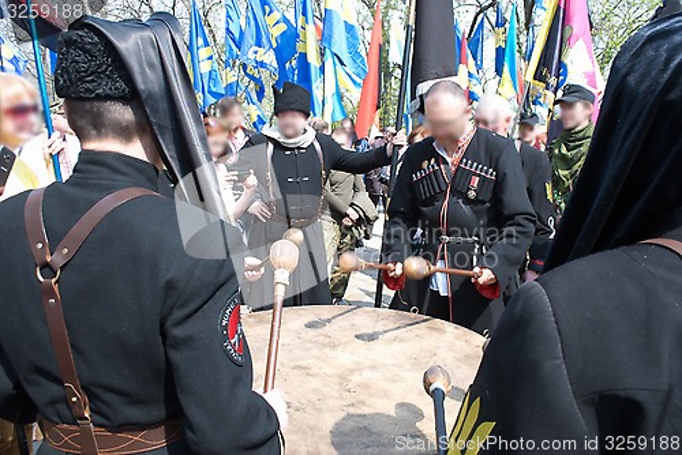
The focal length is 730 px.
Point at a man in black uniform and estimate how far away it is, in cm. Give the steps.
Position in the image: (458, 214)
Edge pixels: (453, 83), (464, 326)
Size in the image = sqrt((464 - 453)**2 + (326 - 83)**2) = 243 px
Actual size ~ 95.8 cm
Depth = focal length * actual size / size in the image = 730 * 95.8 / 243 = 287.8 cm
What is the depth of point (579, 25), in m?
3.845
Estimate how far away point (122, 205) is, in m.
1.641
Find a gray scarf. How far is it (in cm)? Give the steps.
Position in the image: (291, 140)
Edge pixels: (261, 132), (314, 139)
Size in the image = sqrt((314 - 261)**2 + (139 - 132)**2) = 53 px
Actual size ~ 26.1 cm
Depth = focal length * actual size / size in the image = 730 * 26.1 / 53 = 359.5 cm
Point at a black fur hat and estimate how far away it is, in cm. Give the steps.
Position in the image: (90, 68)
Edge pixels: (59, 44), (132, 98)
Size in the image = sqrt((132 - 59)**2 + (98 - 44)**2) = 91 px
Actual size ~ 20.6 cm
Depth = focal length * actual size / size in the image = 730 * 20.6 / 91 = 165.3 cm
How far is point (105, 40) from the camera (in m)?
1.651
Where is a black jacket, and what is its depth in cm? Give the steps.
Position in the image: (539, 202)
Edge pixels: (534, 147), (542, 269)
Size in the image = sqrt((542 - 534)**2 + (269 - 147)**2) = 122 px
Actual size ~ 60.5 cm
Depth = focal length * actual size / size in the image = 730 * 60.5 / 122 = 362.0 cm
